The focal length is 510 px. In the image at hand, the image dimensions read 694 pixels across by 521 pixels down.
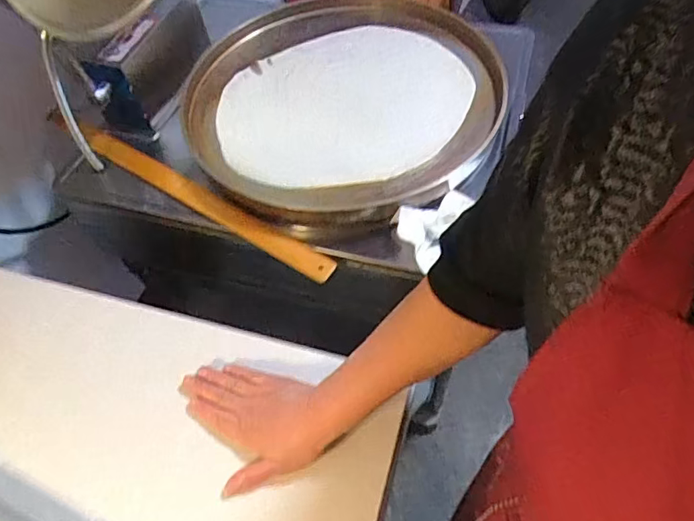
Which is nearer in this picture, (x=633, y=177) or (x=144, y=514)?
(x=633, y=177)

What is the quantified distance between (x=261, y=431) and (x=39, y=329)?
352 mm

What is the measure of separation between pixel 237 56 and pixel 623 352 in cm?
101.3

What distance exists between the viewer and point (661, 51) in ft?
0.622

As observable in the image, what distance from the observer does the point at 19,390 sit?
0.629 metres

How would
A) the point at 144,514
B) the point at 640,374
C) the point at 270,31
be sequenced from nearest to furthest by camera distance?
the point at 640,374, the point at 144,514, the point at 270,31

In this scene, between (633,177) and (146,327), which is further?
(146,327)

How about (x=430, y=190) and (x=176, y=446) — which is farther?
(x=430, y=190)

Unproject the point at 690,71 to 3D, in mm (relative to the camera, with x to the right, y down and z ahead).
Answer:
(127, -70, 185)

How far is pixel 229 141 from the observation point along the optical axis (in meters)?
0.855

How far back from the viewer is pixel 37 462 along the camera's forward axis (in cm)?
57.4

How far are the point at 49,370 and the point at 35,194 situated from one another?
1.674 feet

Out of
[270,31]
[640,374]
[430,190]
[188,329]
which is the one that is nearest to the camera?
[640,374]

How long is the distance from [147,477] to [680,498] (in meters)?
0.515

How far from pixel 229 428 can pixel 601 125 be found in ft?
1.557

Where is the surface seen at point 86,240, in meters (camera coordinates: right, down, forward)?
(-0.526, -0.041, 1.035)

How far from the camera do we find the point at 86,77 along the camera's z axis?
2.766ft

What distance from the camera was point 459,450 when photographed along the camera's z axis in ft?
4.551

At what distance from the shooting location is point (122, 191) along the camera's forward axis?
900mm

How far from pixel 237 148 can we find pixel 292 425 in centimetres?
51.1

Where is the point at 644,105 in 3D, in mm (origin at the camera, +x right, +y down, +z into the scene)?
(117, -61, 198)

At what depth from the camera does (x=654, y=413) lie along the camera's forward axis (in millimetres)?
203

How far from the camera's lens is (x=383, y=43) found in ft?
3.370
